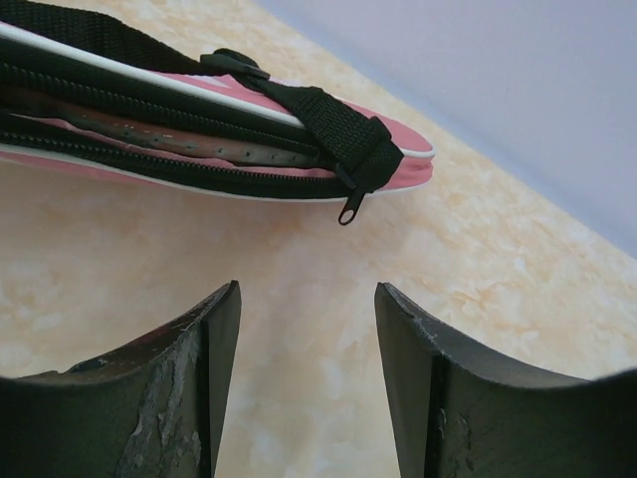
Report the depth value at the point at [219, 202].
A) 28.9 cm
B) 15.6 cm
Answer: A)
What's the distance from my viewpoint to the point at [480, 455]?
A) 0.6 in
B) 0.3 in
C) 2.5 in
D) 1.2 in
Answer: C)
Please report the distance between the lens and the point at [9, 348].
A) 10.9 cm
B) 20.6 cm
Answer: B)
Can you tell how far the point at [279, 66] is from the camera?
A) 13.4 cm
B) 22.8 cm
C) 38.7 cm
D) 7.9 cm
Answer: C)
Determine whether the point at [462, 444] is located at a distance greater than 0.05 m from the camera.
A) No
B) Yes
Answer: B)
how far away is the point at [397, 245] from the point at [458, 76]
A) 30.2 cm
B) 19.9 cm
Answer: B)
